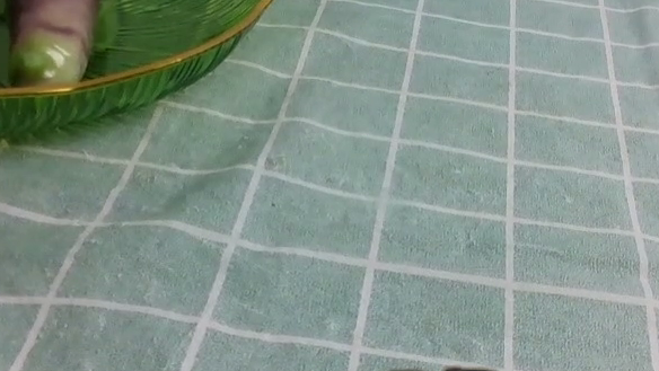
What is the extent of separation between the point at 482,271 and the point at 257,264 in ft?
0.255

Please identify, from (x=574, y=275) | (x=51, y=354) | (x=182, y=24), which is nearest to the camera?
(x=51, y=354)

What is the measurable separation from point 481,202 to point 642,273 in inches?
2.59

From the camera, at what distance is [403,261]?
356mm

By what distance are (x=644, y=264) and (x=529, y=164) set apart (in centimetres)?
6.9

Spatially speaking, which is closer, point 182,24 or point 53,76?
point 53,76

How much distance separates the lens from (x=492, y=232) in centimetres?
37.4

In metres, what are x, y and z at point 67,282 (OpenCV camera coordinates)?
(-0.083, 0.031, 0.334)

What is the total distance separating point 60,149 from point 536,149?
189 millimetres

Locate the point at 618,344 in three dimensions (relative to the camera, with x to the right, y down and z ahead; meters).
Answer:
(0.095, 0.052, 0.331)

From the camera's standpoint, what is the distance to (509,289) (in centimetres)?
34.8

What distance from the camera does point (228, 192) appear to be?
379 millimetres

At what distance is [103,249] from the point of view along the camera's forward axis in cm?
34.8

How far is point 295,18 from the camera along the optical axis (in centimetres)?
50.1

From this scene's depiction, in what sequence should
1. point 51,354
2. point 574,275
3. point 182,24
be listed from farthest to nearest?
point 182,24 → point 574,275 → point 51,354

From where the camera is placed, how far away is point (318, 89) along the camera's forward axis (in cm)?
44.7

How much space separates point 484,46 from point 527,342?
0.674ft

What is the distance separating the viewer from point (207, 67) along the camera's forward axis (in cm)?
41.3

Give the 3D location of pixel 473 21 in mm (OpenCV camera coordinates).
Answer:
(73, -84, 518)

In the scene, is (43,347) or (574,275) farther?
(574,275)

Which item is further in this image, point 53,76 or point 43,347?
point 53,76

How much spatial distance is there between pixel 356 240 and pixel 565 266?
0.076m

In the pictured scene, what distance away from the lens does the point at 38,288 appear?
0.331 metres
